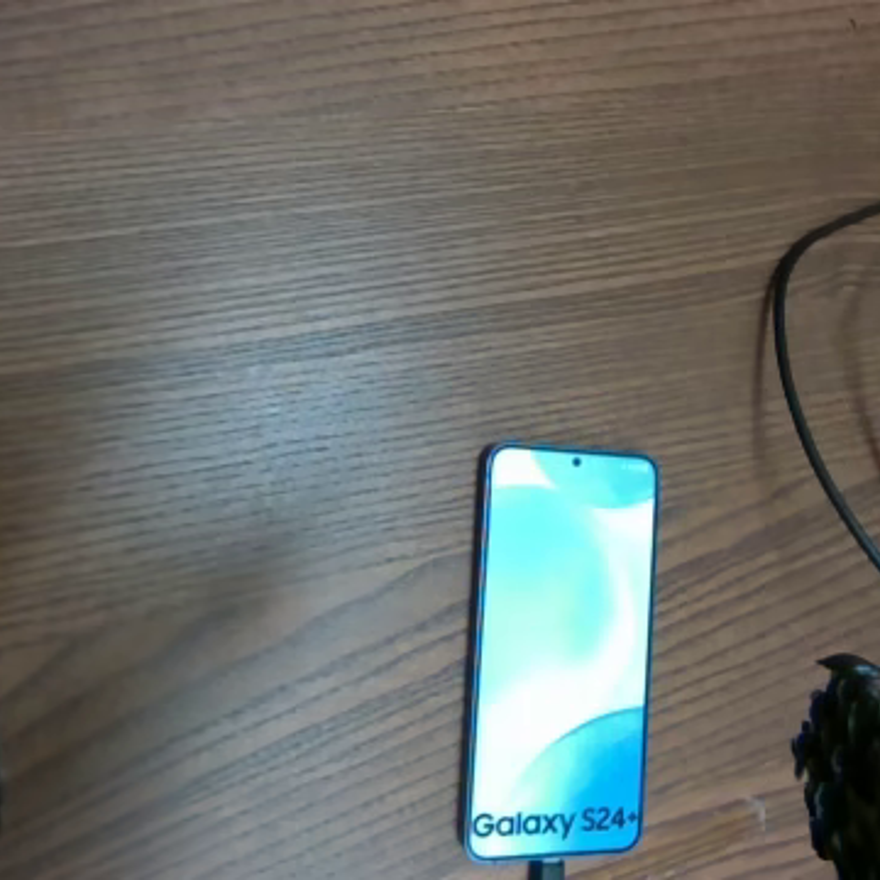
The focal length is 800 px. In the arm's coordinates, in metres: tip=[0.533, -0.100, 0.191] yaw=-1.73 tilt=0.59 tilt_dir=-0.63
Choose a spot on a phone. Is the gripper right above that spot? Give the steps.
Phone: pixel (565, 526)
Spot straight below the gripper: (216, 567)
Gap right in the image ≈ 0.132 m
Gap up in the image ≈ 0.014 m
Image right, in the arm's axes = (cos(yaw), sin(yaw)) = (cos(-1.73), sin(-1.73)) = (-0.159, -0.987)
Image up, in the arm's axes = (-sin(yaw), cos(yaw)) = (0.987, -0.159)
Move = gap right × image right + gap up × image up = 0.132 × (-0.159, -0.987) + 0.014 × (0.987, -0.159) = (-0.007, -0.133) m
Target = tip + move = (0.533, -0.100) + (-0.007, -0.133) = (0.526, -0.233) m
Length of the move = √((-0.007)² + (-0.133)²) = 0.133 m
Lined up (within 0.02 m)? 0.133 ≥ 0.02, so no
